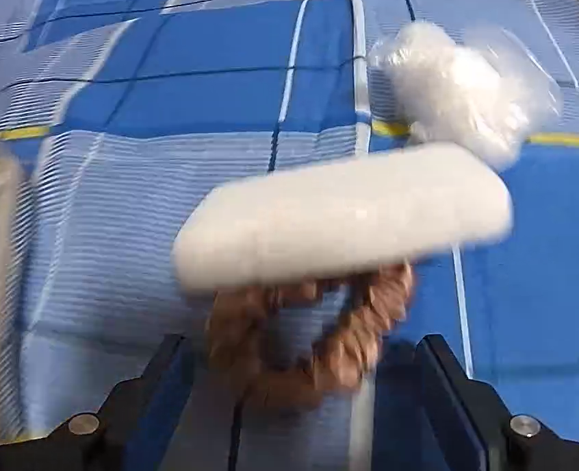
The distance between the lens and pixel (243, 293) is 13.2 cm.
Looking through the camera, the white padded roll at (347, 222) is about 11.0 cm away.
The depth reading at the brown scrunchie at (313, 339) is 13.9 cm.
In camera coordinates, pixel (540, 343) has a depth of 12.7 cm.
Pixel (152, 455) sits 8.1 cm from the camera.
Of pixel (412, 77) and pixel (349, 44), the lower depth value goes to pixel (412, 77).
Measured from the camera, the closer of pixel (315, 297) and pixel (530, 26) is pixel (315, 297).
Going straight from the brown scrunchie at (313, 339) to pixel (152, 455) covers 7.1 cm.
